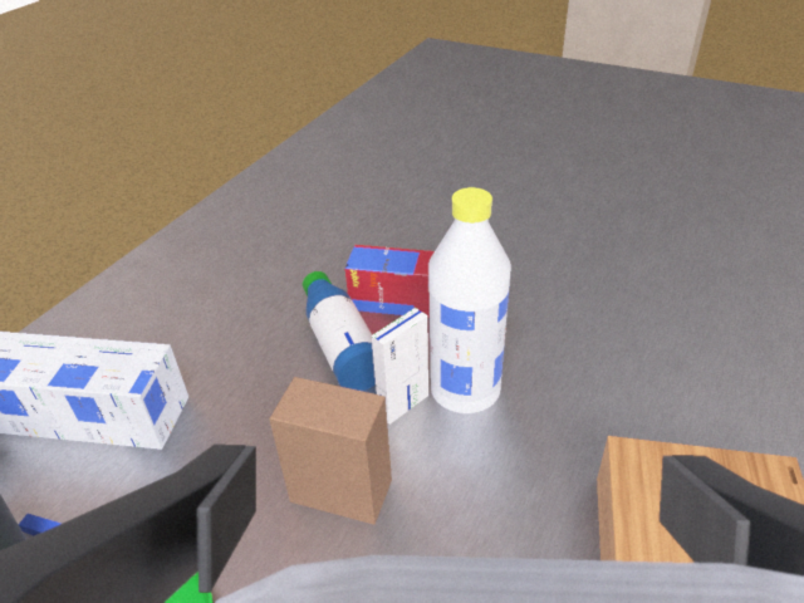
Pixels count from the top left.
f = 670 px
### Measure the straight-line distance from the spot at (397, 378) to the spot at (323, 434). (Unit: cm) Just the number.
12.4

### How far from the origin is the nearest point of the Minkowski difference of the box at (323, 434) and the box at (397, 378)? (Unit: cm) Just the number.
5.6

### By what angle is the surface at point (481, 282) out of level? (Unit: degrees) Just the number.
64

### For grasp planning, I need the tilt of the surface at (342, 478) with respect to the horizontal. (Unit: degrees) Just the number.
90

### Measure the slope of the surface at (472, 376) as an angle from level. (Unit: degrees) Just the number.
90

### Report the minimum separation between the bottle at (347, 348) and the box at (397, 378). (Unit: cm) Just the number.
2.5

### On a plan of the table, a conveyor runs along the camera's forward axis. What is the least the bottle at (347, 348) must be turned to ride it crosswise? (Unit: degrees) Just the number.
67

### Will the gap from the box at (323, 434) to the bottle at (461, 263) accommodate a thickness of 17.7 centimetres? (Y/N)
N.

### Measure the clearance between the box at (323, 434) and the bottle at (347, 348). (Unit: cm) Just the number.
7.4

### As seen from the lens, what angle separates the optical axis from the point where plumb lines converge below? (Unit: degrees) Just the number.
50

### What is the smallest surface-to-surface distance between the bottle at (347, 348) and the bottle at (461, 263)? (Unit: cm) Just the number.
4.1

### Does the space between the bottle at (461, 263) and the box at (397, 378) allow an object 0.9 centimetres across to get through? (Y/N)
N.

